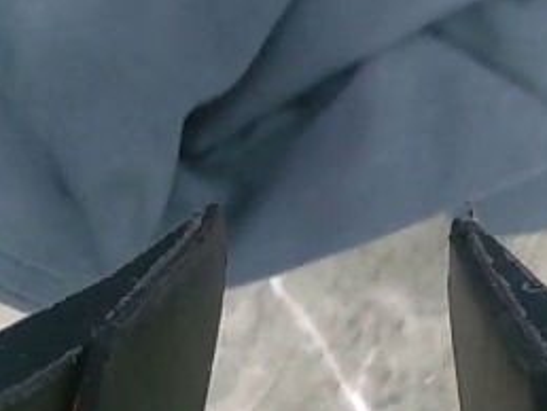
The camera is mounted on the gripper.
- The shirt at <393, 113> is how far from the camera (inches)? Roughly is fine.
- about 8in
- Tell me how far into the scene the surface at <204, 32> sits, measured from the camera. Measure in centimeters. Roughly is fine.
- about 21cm
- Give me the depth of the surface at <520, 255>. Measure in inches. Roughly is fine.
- about 10in
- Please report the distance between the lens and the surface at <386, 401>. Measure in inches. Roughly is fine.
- about 10in
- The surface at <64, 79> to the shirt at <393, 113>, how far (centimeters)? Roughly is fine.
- about 8cm
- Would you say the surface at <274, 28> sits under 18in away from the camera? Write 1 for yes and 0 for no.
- 1
